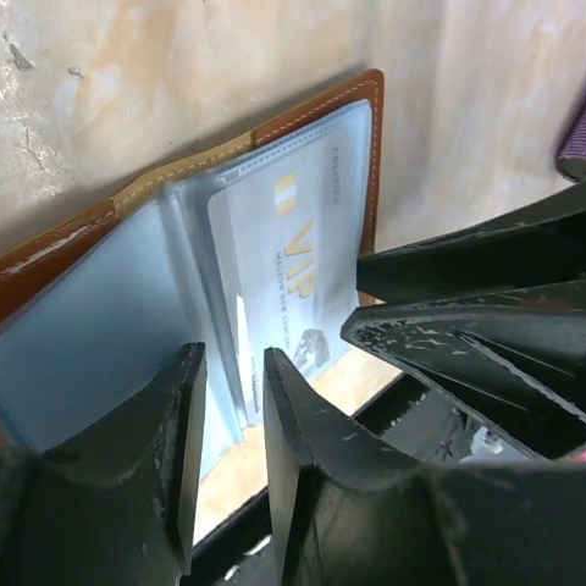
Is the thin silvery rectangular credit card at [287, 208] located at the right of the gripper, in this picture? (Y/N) Y.
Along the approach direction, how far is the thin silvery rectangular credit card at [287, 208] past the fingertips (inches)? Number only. 1.3
